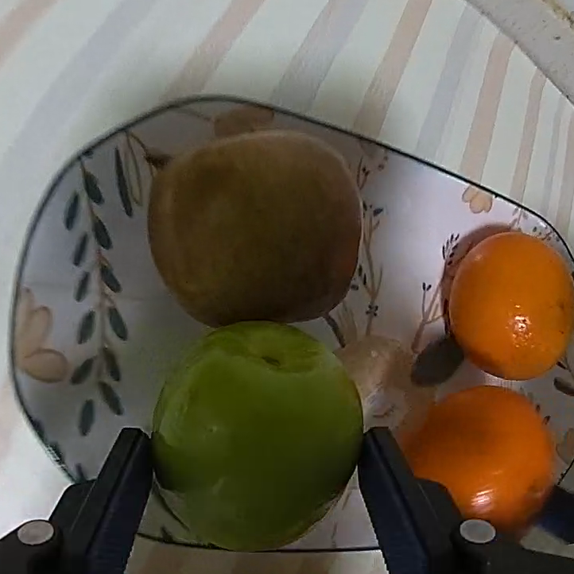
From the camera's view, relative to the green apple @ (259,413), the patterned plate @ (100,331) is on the left.
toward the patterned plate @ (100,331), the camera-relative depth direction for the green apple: farther
